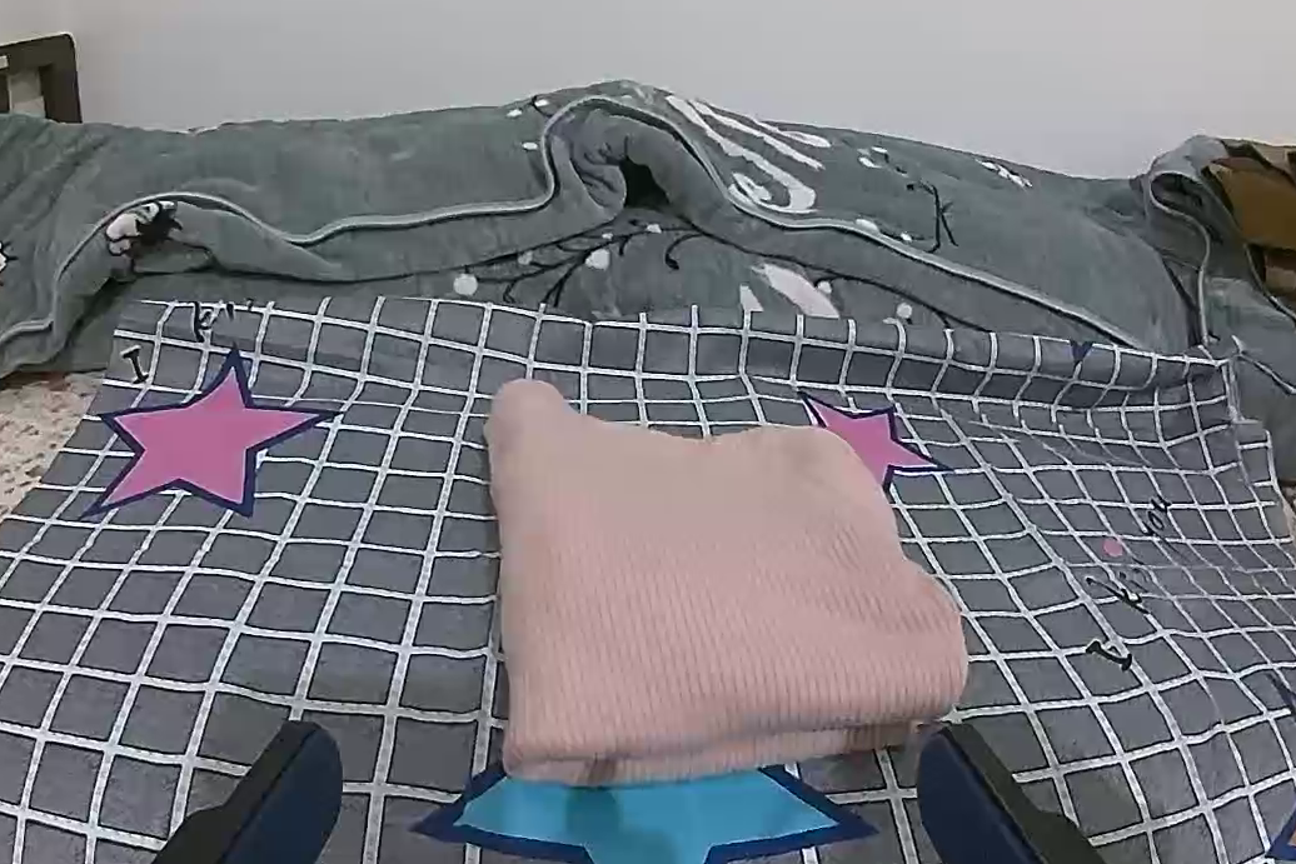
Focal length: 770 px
**Compared with the spot now at the image centre, does the grey checked cover @ (168, 653) slip out of the picture later or earlier when the camera turns left?**
later

**The grey checked cover @ (168, 653) gets reached by a sideways scan starting at the image centre if the scan goes which way, left or right?**
left

